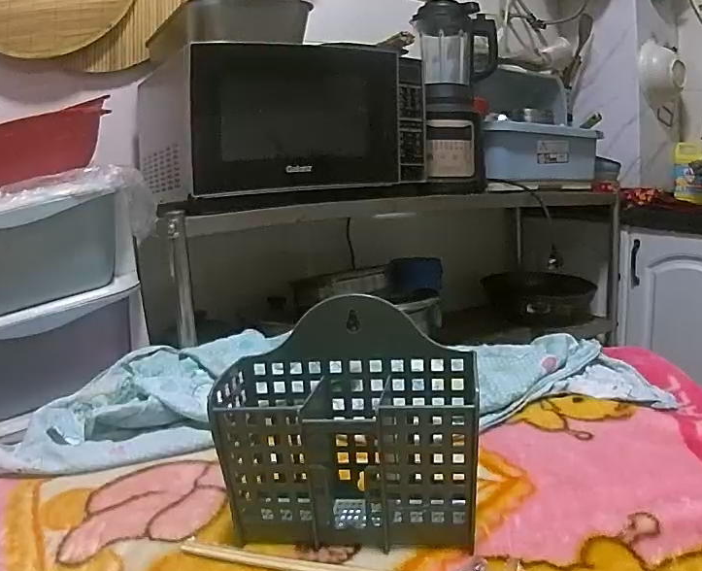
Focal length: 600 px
What's the camera's distance to the spot at column 640, row 252?
Options: 148.1 centimeters | 309.0 centimeters | 213.9 centimeters
148.1 centimeters
Work out how far the spot at column 302, row 324 is from the spot at column 102, row 299.
Options: 54.1 centimeters | 132.1 centimeters | 84.5 centimeters
54.1 centimeters
Let me know the depth of the spot at column 302, row 324.
Options: 43.5 centimeters | 22.0 centimeters
43.5 centimeters
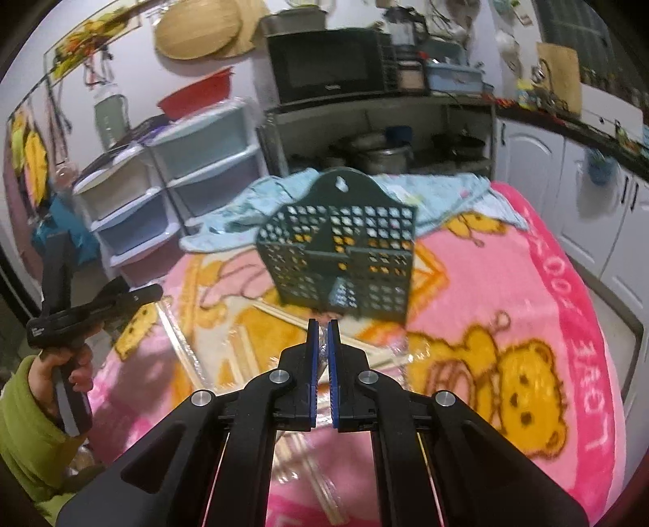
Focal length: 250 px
What's the camera's distance to the spot at column 334, row 214?
Options: 42.7 centimeters | 60.5 centimeters | 30.2 centimeters
30.2 centimeters
Work out how far the spot at column 368, row 249 is from the spot at column 360, row 400.
Options: 9.8 centimeters | 17.3 centimeters
17.3 centimeters
Let me know the depth of the spot at column 368, row 249.
Options: 35.7 centimeters | 9.6 centimeters | 23.1 centimeters | 14.9 centimeters
23.1 centimeters
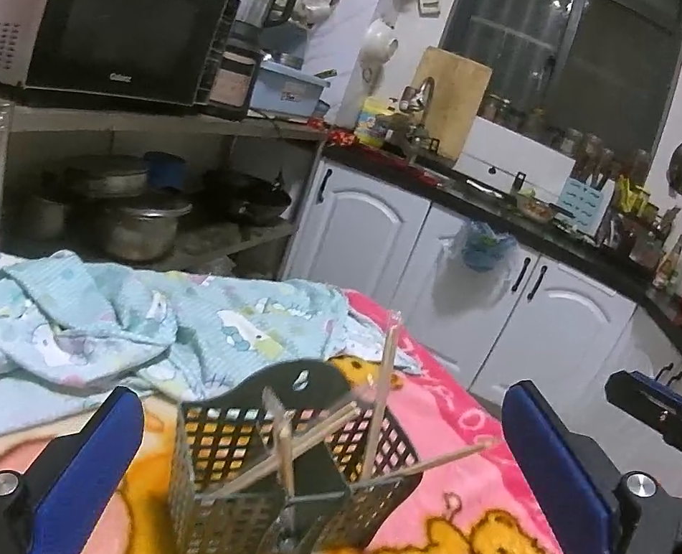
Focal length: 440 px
What's the camera's distance to the spot at column 567, row 315?
Options: 137.6 centimeters | 293.0 centimeters
137.6 centimeters
Work out how far the spot at column 567, row 315 is from the spot at column 70, row 188.
Options: 92.0 centimeters | 151.9 centimeters
151.9 centimeters
Let me know the depth of the spot at column 302, row 18.
Options: 270.8 centimeters | 132.0 centimeters
132.0 centimeters
